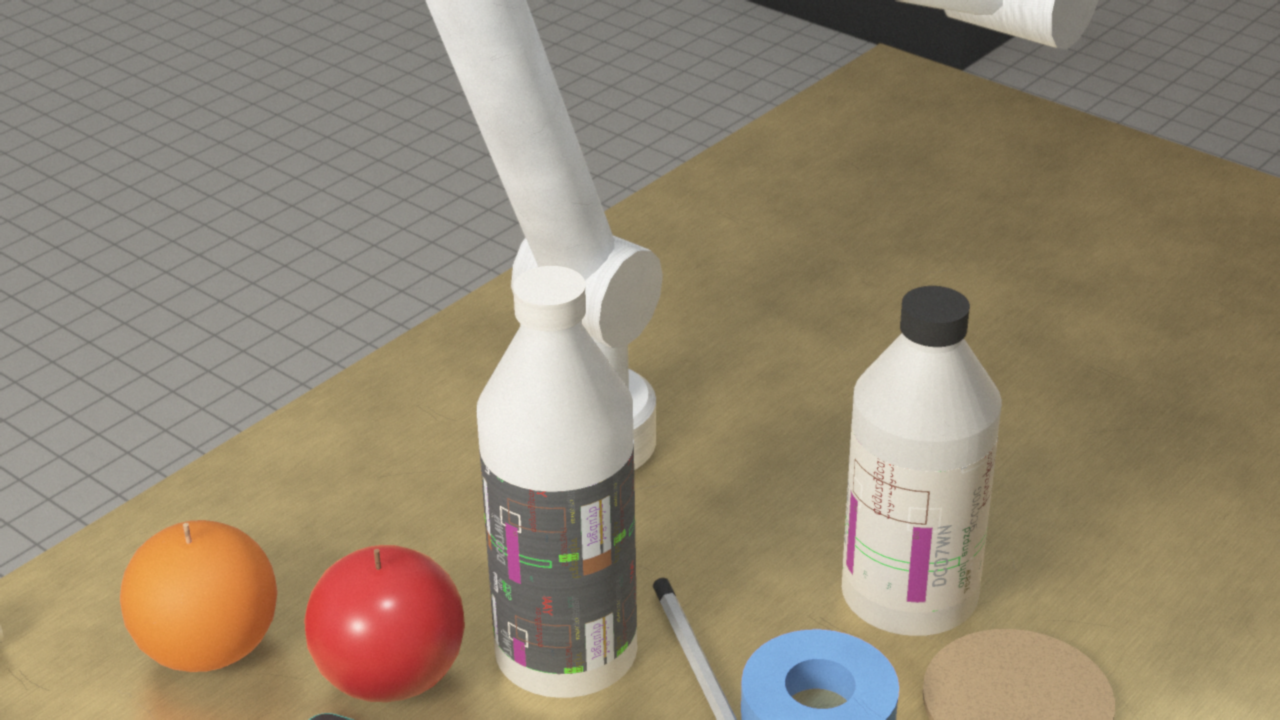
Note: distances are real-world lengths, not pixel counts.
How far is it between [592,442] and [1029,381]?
1.206ft

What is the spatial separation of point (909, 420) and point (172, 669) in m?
0.365

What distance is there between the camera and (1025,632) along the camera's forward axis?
3.049 ft

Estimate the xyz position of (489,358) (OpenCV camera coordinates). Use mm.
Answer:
(-87, -1, 1127)

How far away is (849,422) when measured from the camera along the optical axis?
1073 millimetres

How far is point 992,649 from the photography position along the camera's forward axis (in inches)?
36.23

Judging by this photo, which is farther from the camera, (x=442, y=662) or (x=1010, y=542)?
(x=1010, y=542)

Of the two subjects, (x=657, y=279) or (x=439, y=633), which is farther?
(x=657, y=279)

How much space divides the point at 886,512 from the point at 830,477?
0.449 feet

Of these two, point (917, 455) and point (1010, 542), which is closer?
point (917, 455)

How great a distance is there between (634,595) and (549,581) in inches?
2.18

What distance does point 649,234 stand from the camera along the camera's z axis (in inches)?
48.67

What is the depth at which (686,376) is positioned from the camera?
1110mm

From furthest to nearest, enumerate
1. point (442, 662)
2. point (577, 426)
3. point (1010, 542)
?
1. point (1010, 542)
2. point (442, 662)
3. point (577, 426)

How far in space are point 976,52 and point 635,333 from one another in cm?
195.2

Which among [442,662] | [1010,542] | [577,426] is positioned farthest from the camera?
[1010,542]

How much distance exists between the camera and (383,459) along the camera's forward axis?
1051 mm

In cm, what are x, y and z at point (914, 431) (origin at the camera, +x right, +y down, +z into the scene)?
(12.2, 3.2, 86.8)

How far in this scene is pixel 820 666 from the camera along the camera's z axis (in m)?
0.898

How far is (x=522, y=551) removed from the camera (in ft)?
2.811

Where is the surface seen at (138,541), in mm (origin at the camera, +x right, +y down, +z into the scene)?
(-256, 93, 998)

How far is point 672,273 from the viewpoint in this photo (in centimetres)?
119.9

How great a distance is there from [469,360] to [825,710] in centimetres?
35.1
